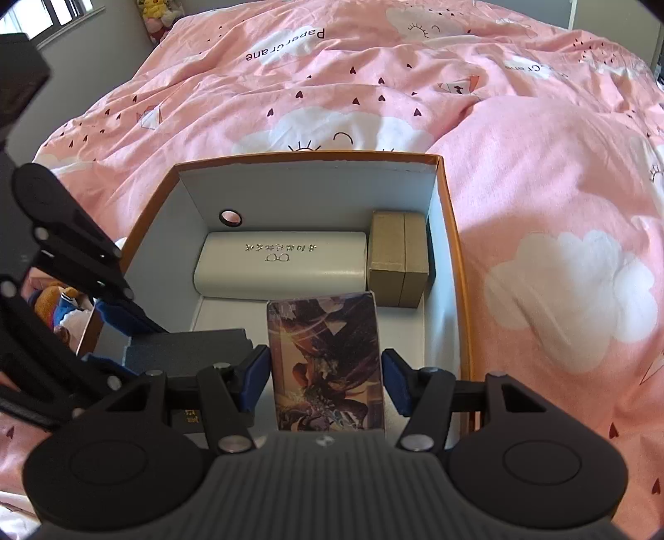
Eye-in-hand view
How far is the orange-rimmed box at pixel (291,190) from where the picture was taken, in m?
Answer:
approx. 0.242 m
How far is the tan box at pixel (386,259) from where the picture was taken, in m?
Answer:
approx. 0.225 m
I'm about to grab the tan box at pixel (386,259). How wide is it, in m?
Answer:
approx. 0.027 m
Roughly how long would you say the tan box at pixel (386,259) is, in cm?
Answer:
approx. 7.8 cm
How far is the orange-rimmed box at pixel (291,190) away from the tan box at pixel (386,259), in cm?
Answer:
approx. 9.3 cm
